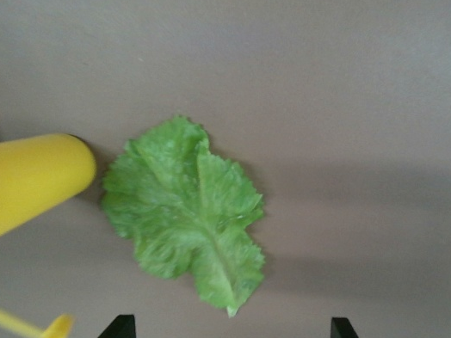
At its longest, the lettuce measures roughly 6.0 in.
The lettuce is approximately 4.3 in in width.
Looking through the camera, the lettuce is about 10.1 in away.
